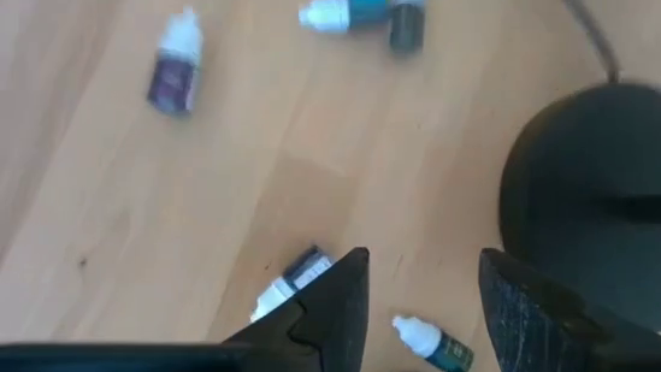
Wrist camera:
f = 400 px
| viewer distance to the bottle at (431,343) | 0.211 metres |
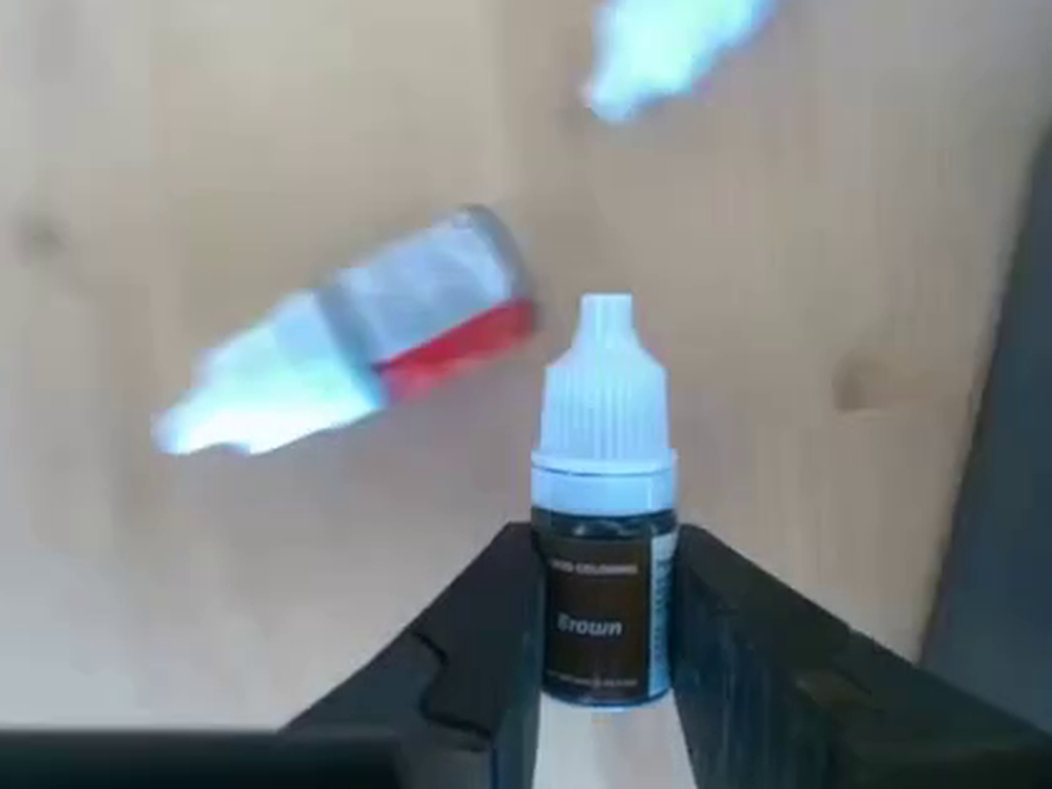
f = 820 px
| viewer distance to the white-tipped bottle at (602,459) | 0.095 metres |
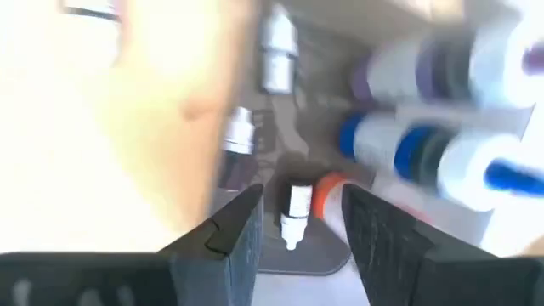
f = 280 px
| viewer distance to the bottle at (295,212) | 0.182 metres |
